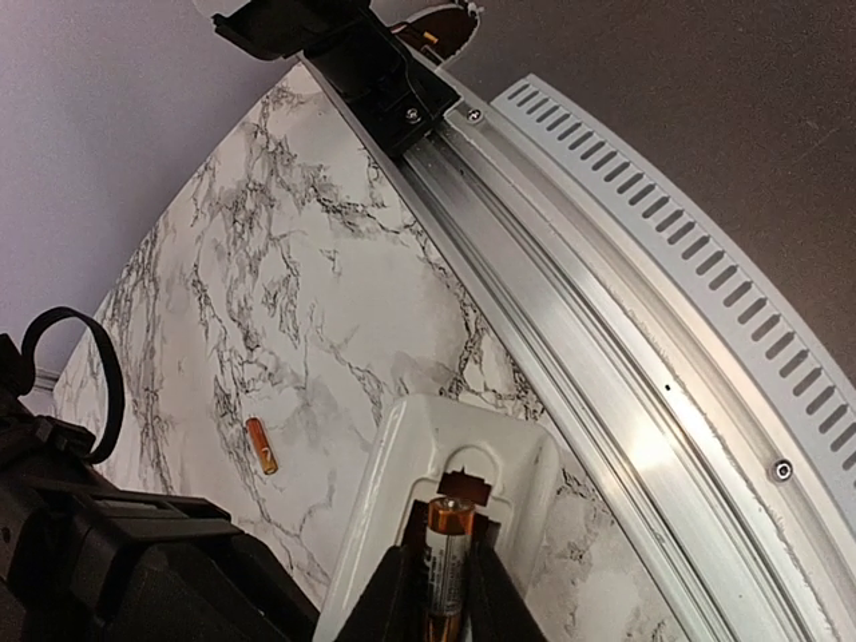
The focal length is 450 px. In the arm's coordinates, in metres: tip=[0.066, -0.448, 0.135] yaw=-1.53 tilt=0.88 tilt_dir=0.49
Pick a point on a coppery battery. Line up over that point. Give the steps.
Coppery battery: pixel (450, 514)
Going straight down, the gripper lands at: (441, 565)
Error right in the picture ≈ 0.008 m
Error up in the picture ≈ 0.013 m
Picture right, in the arm's axes = (cos(yaw), sin(yaw)) = (cos(-1.53), sin(-1.53)) = (0.041, -0.999)
Picture up, in the arm's axes = (-sin(yaw), cos(yaw)) = (0.999, 0.041)
Move = error right · picture right + error up · picture up = 0.008 · (0.041, -0.999) + 0.013 · (0.999, 0.041) = (0.013, -0.007) m
Goal = tip + move = (0.066, -0.448) + (0.013, -0.007) = (0.079, -0.455) m
Length of the move = √(0.013² + (-0.007)²) = 0.015 m
Already lined up (within 0.02 m)? 0.015 < 0.02, so yes
